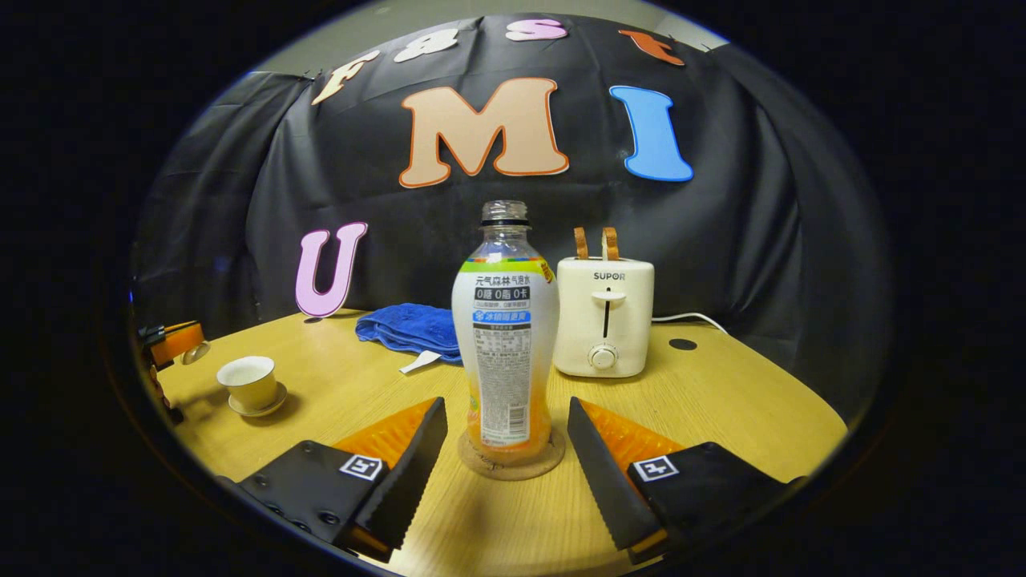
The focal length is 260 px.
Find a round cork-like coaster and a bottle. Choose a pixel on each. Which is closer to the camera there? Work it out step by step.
Round cork-like coaster: pixel (486, 467), depth ≈ 17.2 cm
Bottle: pixel (503, 287), depth ≈ 13.0 cm
Comparison: 13.0 < 17.2
Closer to the camera: bottle
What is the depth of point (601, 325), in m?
0.311
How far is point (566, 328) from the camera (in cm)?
33.5
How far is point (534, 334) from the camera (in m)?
0.138
